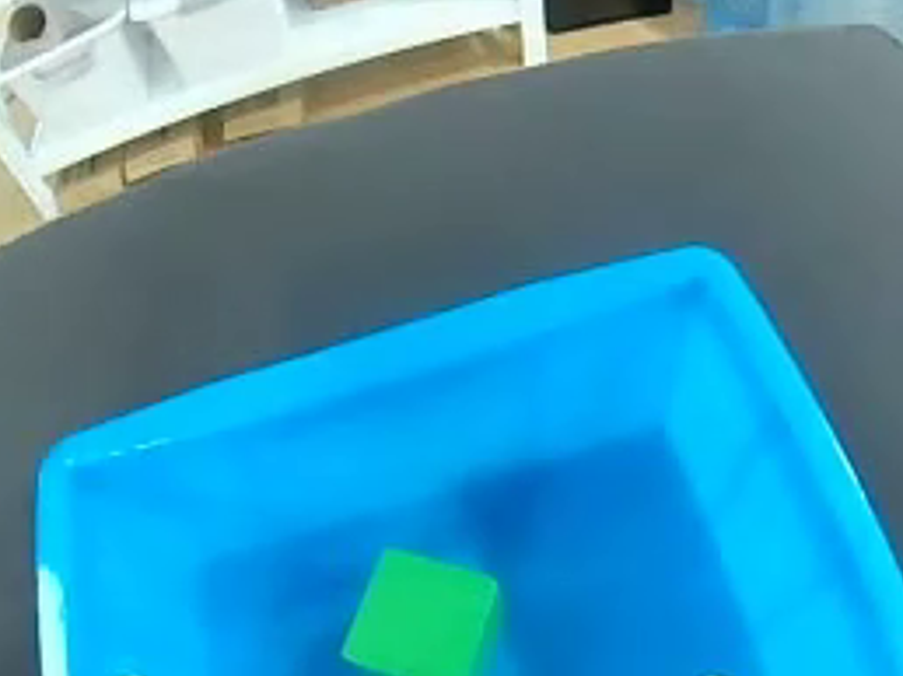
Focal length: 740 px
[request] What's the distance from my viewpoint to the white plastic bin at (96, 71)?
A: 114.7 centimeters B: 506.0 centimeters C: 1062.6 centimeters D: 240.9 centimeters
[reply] A
